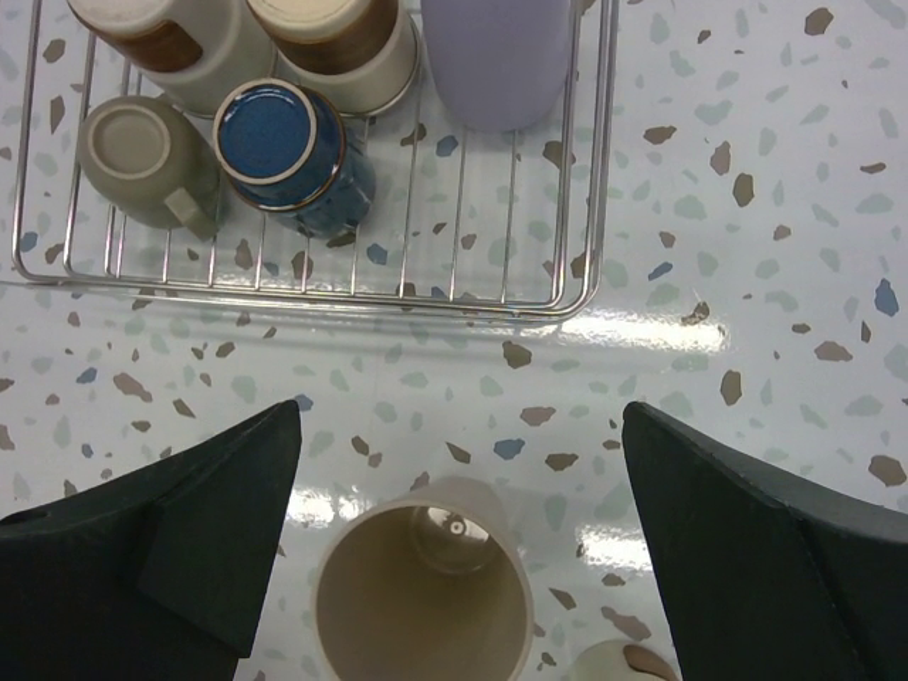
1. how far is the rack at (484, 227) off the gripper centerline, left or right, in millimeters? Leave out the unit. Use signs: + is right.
13
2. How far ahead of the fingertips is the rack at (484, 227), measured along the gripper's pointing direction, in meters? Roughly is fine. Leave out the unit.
0.20
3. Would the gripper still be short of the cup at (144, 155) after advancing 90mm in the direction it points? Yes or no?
Yes
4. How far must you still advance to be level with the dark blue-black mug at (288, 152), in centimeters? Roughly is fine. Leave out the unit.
15
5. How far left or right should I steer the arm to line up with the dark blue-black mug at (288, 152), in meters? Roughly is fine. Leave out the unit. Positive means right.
-0.08
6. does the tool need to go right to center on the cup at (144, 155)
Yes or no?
No
